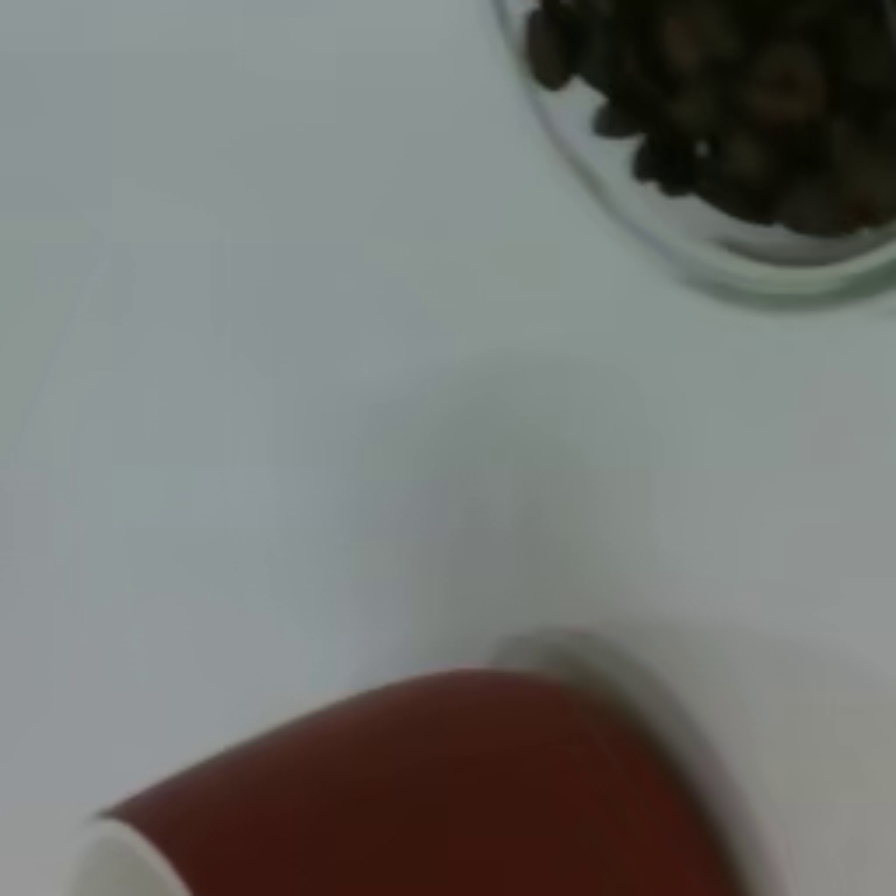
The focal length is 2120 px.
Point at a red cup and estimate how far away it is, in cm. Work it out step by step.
Location: (449, 848)
Edge pixels: (85, 848), (719, 848)
Apparent size = 719 - 85 = 634 px
Physical size ≈ 9.8 cm
Depth = focal length * physical size / apparent size = 2120 * 9.8 / 634 = 32.8 cm
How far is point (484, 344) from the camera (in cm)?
37.2
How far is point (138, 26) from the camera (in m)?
0.478
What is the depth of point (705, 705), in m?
0.332
